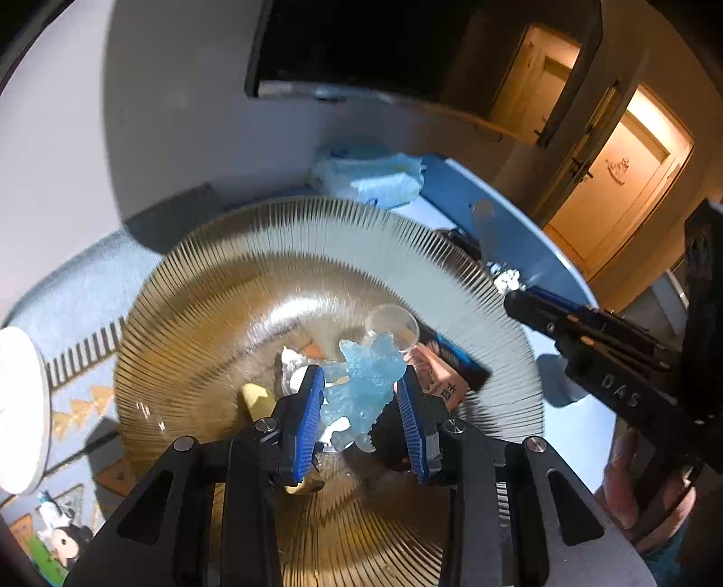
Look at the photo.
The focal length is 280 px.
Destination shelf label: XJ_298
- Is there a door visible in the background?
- Yes, there is.
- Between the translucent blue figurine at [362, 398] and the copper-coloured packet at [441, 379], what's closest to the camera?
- the translucent blue figurine
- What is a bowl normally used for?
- It is normally used to hold food or other small items.
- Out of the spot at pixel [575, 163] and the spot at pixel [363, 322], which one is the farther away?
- the spot at pixel [575, 163]
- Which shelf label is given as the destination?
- The destination shelf label is XJ_298.
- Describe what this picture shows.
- A black gripper holds a translucent light-blue object over a ribbed see-through bowl of small items, with a second black device held by a hand on the right.
